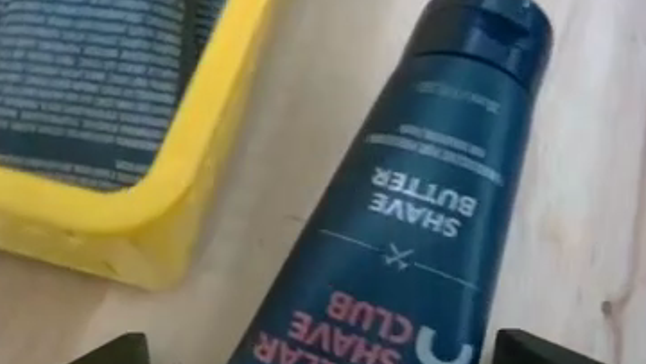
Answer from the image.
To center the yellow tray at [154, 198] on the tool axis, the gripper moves 0.028 meters left and 0.034 meters up.
